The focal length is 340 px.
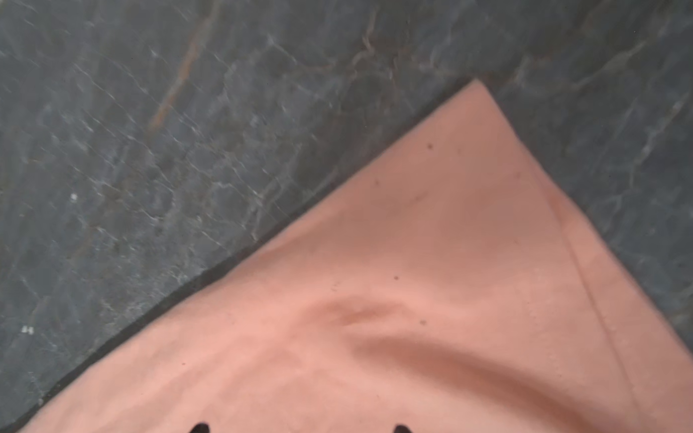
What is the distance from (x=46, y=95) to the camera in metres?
0.222

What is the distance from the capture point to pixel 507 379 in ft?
0.496

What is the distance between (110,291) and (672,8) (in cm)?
30.4

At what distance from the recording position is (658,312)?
0.469 feet

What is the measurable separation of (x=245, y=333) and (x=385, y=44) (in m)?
0.157

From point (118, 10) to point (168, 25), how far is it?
4.3cm

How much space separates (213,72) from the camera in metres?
0.191

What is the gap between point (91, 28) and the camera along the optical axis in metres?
0.214

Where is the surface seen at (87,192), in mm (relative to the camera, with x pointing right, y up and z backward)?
(-178, 16, -209)

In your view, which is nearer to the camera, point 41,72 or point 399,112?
point 399,112

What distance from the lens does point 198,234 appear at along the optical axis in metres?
0.189

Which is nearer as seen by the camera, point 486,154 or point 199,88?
point 486,154

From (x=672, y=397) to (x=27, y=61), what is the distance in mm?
407

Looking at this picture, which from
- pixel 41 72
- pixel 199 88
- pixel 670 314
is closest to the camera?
pixel 670 314

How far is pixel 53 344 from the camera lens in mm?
213

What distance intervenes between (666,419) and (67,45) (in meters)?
0.372

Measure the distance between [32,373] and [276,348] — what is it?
0.210 m

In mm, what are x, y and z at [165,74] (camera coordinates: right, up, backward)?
(-111, 81, -199)

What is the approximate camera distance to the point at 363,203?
169 millimetres

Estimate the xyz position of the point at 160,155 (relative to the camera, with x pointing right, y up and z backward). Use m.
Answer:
(-0.116, 0.035, -0.197)

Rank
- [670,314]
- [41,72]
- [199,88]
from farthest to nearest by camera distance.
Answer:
[41,72] > [199,88] > [670,314]

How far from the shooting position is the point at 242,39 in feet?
0.617
